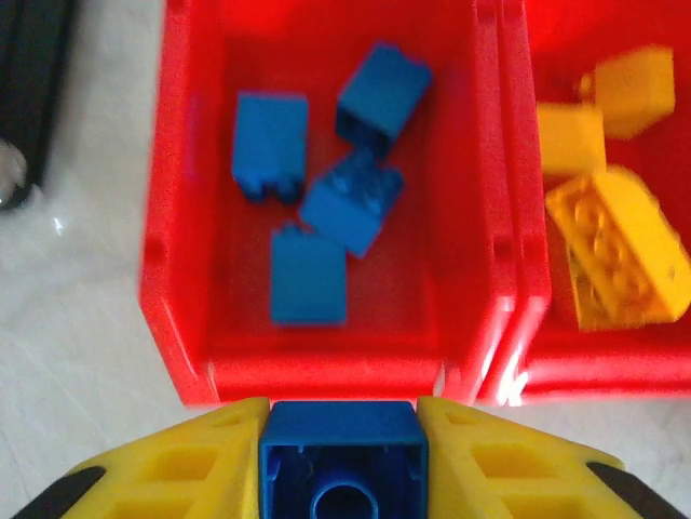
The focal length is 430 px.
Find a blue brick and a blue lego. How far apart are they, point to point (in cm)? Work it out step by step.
Blue brick: at (308, 264), depth ≈ 18.0 cm
Blue lego: at (380, 97), depth ≈ 19.5 cm
Offset across the image ≈ 8.3 cm
Depth offset = 19.5 - 18.0 = 1.5 cm
Total distance = sqrt(offset across the image^2 + depth offset^2) = sqrt(8.3^2 + 1.5^2) = 8.4 cm
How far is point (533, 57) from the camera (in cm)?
20.8
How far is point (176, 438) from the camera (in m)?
0.071
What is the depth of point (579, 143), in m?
0.193
